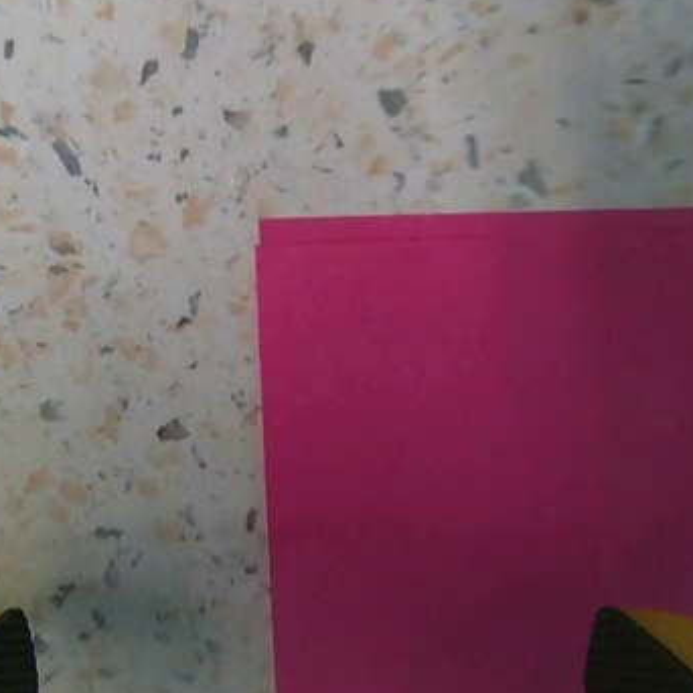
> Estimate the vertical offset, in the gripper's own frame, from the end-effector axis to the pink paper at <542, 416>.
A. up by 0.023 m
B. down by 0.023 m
A. up by 0.023 m
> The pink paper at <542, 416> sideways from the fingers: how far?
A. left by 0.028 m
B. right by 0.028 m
B. right by 0.028 m
